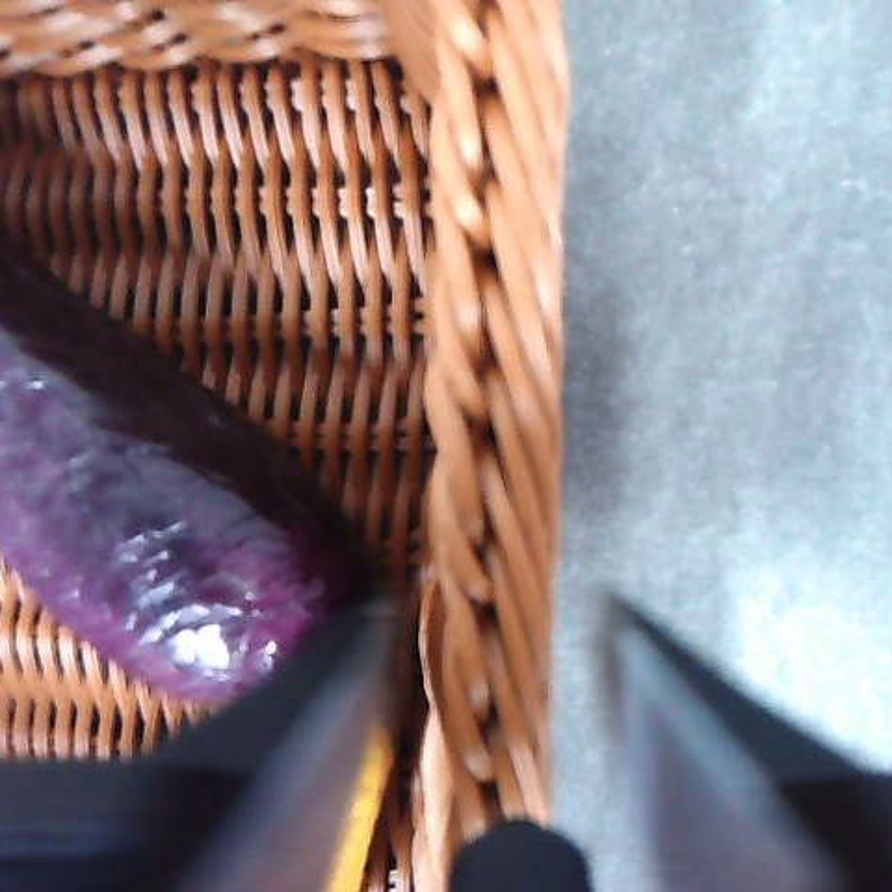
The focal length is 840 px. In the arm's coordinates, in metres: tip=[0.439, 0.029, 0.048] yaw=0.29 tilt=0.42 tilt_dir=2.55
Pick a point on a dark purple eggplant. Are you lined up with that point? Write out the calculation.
Dark purple eggplant: at (170, 534)
Spot straight below the gripper: (552, 567)
Offset right in the picture ~ -0.048 m
Offset up in the picture ~ 0.012 m
Picture right, in the arm's axes = (cos(yaw), sin(yaw)) = (cos(0.29), sin(0.29)) = (0.958, 0.286)
Picture up, in the arm's axes = (-sin(yaw), cos(yaw)) = (-0.286, 0.958)
Move = offset right * picture right + offset up * picture up = -0.048 * (0.958, 0.286) + 0.012 * (-0.286, 0.958) = (-0.049, -0.002) m
New position = tip + move = (0.439, 0.029) + (-0.049, -0.002) = (0.390, 0.027) m
Length of the move = sqrt((-0.049)**2 + (-0.002)**2) = 0.049 m
Lined up (within 0.02 m)? 0.049 >= 0.02, so no
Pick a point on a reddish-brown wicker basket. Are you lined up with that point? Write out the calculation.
Reddish-brown wicker basket: at (305, 190)
Spot straight below the gripper: (552, 567)
Offset right in the picture ~ -0.044 m
Offset up in the picture ~ 0.072 m
Picture right, in the arm's axes = (cos(yaw), sin(yaw)) = (cos(0.29), sin(0.29)) = (0.958, 0.286)
Picture up, in the arm's axes = (-sin(yaw), cos(yaw)) = (-0.286, 0.958)
Move = offset right * picture right + offset up * picture up = -0.044 * (0.958, 0.286) + 0.072 * (-0.286, 0.958) = (-0.063, 0.056) m
New position = tip + move = (0.439, 0.029) + (-0.063, 0.056) = (0.376, 0.085) m
Length of the move = sqrt((-0.063)**2 + 0.056**2) = 0.084 m
Lined up (within 0.02 m)? 0.084 >= 0.02, so no
